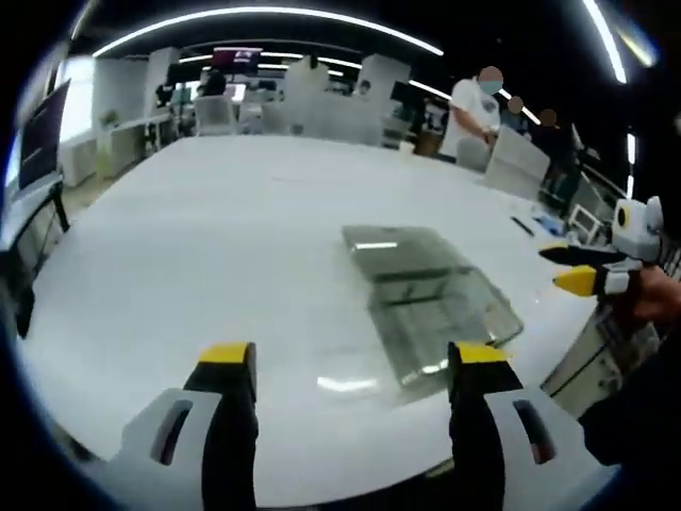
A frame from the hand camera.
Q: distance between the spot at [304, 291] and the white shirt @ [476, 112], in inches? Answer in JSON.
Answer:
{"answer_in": 65.3}
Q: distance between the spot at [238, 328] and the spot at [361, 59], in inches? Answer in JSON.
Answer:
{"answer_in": 216.3}
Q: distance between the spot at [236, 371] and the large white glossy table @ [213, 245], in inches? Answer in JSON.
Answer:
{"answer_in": 10.5}
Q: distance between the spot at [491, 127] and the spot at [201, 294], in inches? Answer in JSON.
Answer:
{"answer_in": 71.8}
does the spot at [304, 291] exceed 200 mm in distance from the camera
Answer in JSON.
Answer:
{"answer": true}
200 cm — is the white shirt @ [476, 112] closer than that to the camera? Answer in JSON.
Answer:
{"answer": true}
